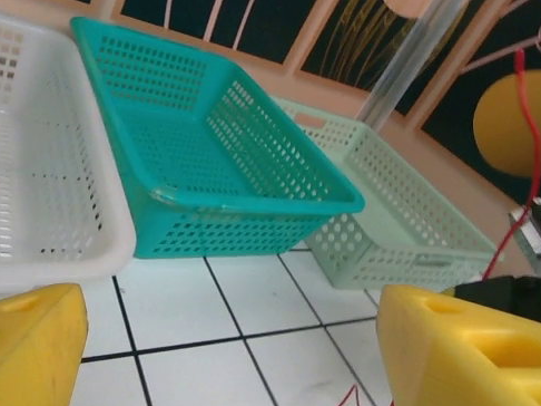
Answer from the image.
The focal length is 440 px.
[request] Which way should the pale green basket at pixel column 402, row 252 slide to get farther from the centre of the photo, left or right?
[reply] Right.
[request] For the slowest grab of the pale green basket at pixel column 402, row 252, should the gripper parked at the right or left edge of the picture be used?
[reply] Left.
